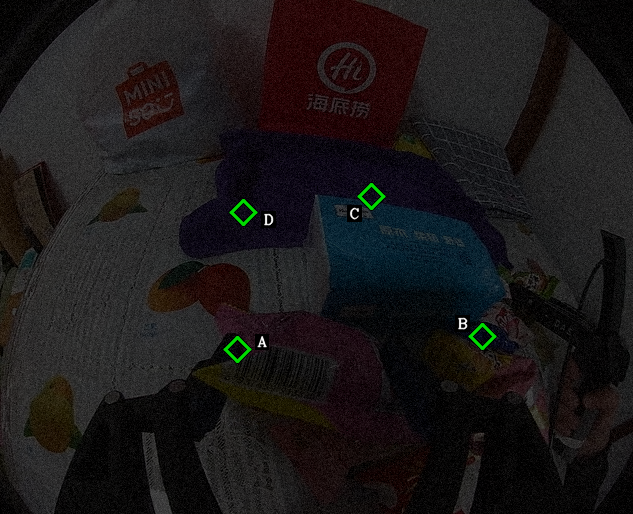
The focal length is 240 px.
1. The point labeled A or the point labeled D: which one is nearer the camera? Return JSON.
{"value": "point labeled A"}
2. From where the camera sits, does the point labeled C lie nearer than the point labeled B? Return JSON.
{"value": false}
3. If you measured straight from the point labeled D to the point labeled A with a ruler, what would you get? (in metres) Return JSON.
{"value_m": 0.122}
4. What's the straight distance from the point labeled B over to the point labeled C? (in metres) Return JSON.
{"value_m": 0.213}
